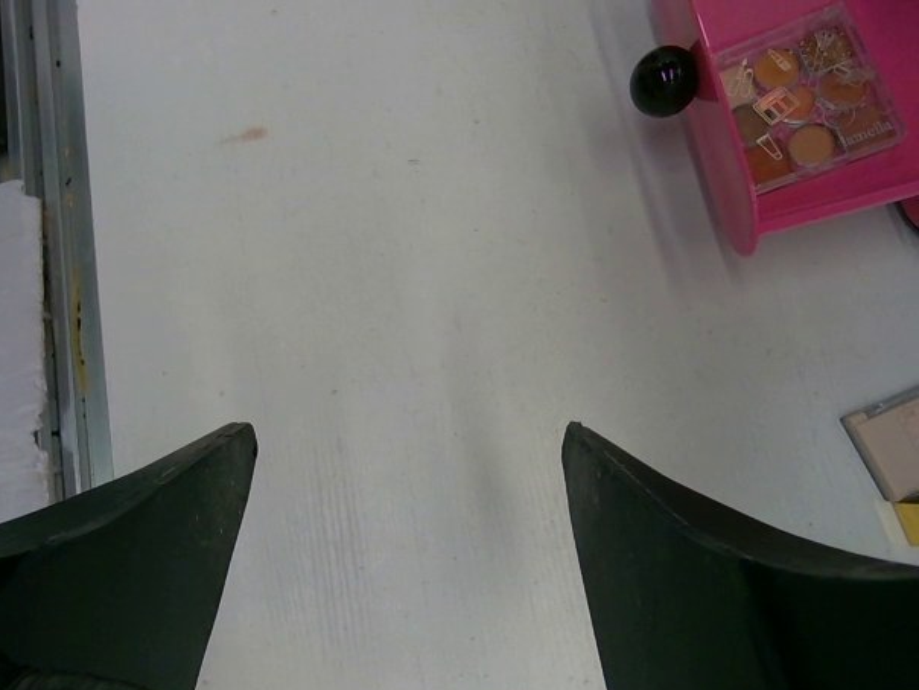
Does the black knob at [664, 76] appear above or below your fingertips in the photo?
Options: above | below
above
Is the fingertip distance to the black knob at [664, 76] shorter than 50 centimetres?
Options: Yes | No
Yes
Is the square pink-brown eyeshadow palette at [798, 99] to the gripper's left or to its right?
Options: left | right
right
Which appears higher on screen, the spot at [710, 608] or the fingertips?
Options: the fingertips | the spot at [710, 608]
the fingertips
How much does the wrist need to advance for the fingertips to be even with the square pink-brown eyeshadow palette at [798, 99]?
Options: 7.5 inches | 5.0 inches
7.5 inches
